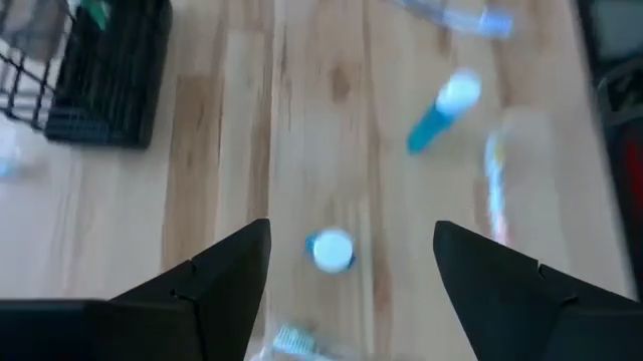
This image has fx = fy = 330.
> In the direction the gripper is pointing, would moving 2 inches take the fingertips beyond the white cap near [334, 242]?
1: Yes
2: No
2
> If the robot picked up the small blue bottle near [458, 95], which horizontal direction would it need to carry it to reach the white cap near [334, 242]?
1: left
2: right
1
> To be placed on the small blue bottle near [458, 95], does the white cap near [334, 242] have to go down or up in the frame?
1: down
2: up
2
